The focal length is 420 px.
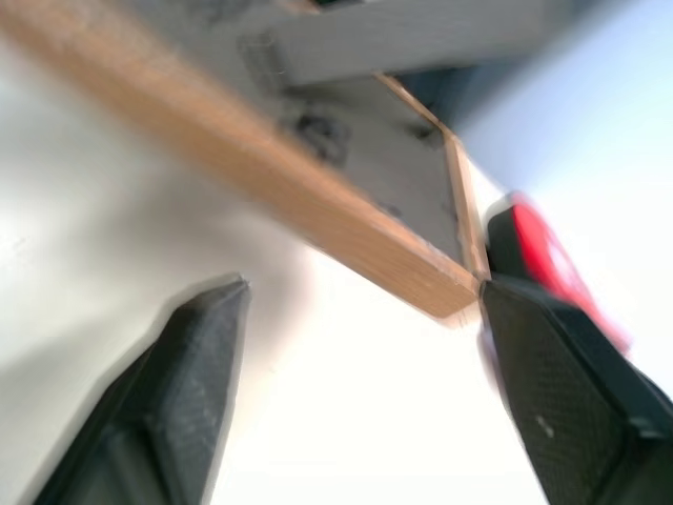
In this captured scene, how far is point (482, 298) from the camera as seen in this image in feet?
0.338

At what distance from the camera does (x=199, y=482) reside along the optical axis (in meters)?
0.068

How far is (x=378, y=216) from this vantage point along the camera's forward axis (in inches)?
4.52

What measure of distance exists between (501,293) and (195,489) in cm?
7.1

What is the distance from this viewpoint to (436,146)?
0.213 meters

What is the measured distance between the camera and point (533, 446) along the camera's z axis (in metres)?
0.075

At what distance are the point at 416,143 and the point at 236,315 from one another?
0.137 meters

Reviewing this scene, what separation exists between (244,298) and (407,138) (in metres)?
0.126

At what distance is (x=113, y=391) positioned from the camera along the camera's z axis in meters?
0.060

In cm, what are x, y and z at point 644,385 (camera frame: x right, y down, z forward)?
(4.6, 2.0, 6.0)

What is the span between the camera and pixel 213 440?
7.5 centimetres

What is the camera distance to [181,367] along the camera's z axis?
6.1cm

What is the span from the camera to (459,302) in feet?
0.418

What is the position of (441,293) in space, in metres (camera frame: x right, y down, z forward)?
(0.033, 0.012, 0.126)

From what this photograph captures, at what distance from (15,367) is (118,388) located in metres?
0.090

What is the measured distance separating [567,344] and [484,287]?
3.7 cm

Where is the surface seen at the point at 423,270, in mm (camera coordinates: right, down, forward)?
(27, 6, 121)
